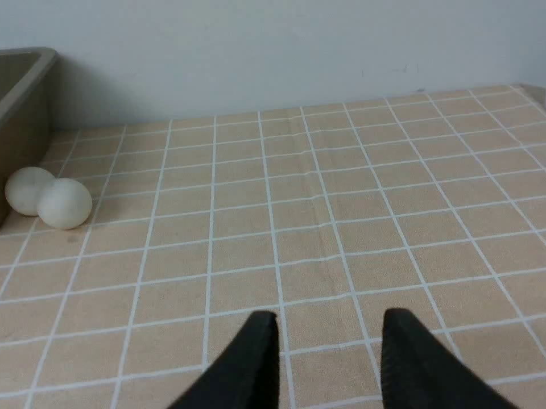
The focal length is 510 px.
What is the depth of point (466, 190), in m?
0.419
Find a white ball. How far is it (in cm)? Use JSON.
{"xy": [64, 203], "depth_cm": 38.6}
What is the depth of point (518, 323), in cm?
30.2
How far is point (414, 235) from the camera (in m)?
0.373
